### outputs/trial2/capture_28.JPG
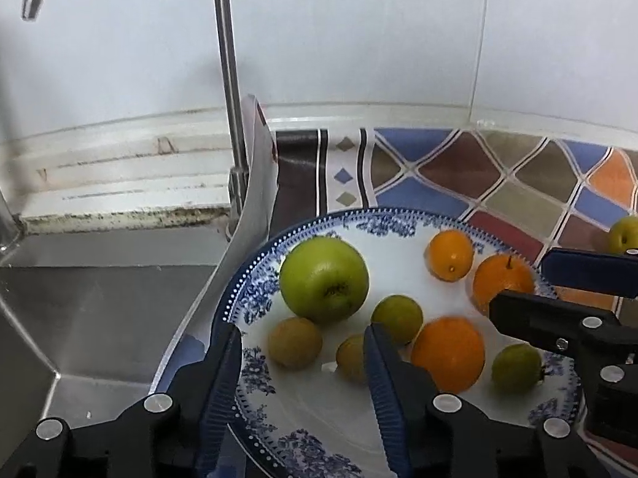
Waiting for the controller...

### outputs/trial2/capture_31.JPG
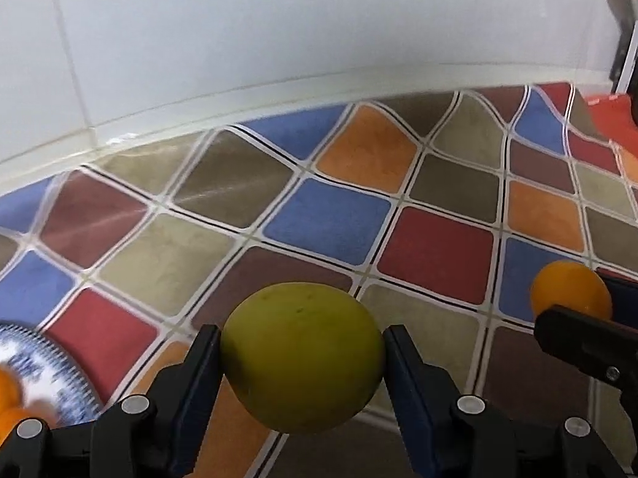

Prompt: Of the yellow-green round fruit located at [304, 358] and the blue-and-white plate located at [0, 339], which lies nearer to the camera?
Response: The yellow-green round fruit

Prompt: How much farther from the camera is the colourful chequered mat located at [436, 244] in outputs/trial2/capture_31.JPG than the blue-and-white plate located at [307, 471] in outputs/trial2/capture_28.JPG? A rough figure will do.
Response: 9 centimeters

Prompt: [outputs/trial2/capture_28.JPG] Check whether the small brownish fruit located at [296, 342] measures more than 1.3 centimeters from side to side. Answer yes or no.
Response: Yes

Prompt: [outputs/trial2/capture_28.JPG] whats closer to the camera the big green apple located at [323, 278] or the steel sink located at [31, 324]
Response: The big green apple

